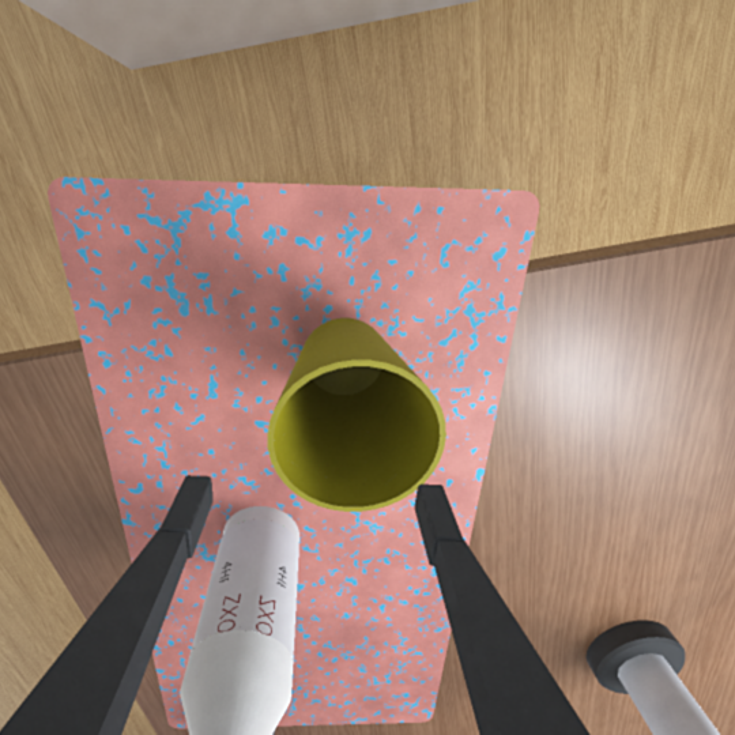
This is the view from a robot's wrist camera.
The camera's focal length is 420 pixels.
Please report the distance between the lens and the cup at (354, 422). (in centimetres) A rough figure will do. Tell me briefly.

Approximately 28 centimeters.

Please report the distance between the lens and the bottle at (245, 629). (in centimetres) A rough figure will do. Tell me briefly.

Approximately 25 centimeters.

Please report the distance between the lens and point (603, 568). (in centimetres) A rough figure will do. Tell me briefly.

Approximately 39 centimeters.

Please report the distance between the lens and point (108, 458). (in centimetres) A rough figure will do. Tell me briefly.

Approximately 32 centimeters.

